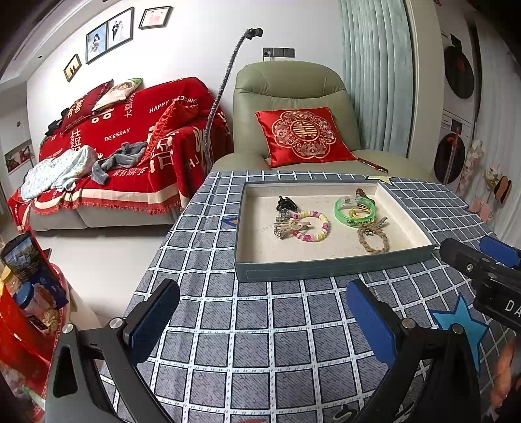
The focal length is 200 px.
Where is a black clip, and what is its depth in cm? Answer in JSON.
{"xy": [285, 203], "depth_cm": 34.6}
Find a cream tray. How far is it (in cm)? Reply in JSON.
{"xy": [268, 254], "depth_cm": 26.7}
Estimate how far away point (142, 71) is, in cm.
118.0
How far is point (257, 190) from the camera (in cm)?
39.2
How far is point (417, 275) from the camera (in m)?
0.216
